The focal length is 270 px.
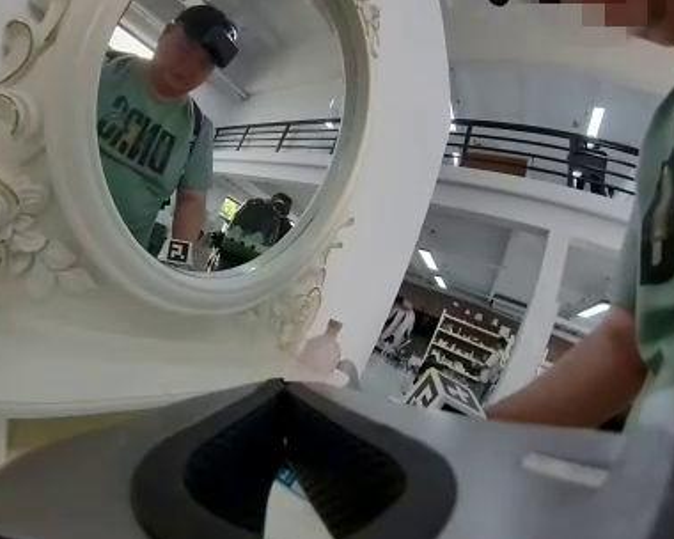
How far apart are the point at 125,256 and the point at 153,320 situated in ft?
0.345

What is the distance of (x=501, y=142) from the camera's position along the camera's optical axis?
3342mm

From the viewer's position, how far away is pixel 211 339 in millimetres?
386

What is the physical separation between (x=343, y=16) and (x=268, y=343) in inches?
26.81

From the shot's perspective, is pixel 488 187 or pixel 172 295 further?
pixel 488 187

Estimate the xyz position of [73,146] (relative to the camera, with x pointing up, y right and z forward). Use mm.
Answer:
(110, -228, 151)

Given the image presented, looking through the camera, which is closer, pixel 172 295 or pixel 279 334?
pixel 172 295

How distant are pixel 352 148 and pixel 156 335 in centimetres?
51.4

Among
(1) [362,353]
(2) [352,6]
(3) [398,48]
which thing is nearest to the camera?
(2) [352,6]

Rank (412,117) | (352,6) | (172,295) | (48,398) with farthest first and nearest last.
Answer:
(412,117)
(352,6)
(172,295)
(48,398)

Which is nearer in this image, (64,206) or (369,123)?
(64,206)

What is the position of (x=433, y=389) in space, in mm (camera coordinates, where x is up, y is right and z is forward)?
(-134, 112, 295)

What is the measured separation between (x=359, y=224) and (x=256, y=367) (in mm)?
411

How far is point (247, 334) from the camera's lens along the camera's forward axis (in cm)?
45.1

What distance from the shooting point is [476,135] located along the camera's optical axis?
338.3cm

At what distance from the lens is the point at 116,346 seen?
232 mm

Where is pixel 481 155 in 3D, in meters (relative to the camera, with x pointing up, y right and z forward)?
(1.478, 1.987, 3.345)

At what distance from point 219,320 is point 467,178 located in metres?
3.401

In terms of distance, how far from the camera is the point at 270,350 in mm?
513

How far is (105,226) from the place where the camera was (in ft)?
0.655

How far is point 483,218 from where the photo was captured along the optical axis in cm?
310.7

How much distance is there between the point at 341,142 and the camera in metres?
0.559

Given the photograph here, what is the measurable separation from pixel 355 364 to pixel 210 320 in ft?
2.683
